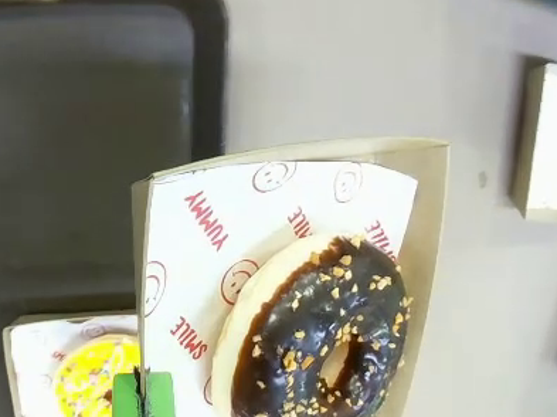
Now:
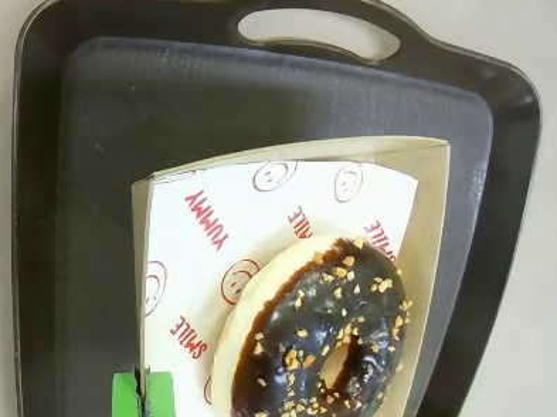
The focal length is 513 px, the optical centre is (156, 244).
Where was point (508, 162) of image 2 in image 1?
[208, 60]
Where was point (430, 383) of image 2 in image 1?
hidden
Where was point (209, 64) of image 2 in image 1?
out of view
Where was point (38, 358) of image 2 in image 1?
out of view
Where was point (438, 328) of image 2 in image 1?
hidden
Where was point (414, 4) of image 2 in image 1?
out of view
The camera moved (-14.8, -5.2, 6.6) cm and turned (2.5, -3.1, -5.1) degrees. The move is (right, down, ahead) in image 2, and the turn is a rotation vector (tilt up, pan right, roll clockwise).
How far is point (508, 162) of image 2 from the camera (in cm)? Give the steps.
In image 1: (208, 60)
Lens distortion: too large to triangulate
Depth by eye ≈ 25.3 cm
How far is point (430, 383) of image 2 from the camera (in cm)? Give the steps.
In image 1: hidden, so can't triangulate
Depth by eye ≈ 31.2 cm
